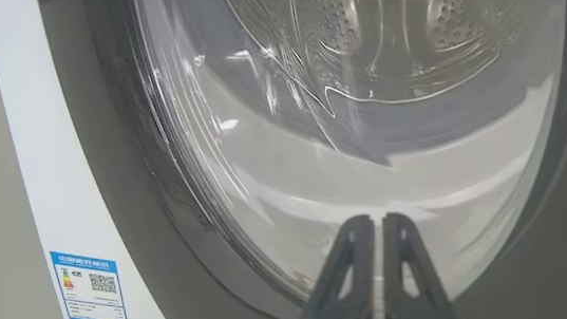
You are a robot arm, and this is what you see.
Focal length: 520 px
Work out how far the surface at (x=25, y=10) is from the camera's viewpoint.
Close to 40.1 cm.
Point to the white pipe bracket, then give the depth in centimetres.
I can't tell, because I don't see any white pipe bracket.
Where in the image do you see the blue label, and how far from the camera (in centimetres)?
(x=89, y=287), 56.6 cm
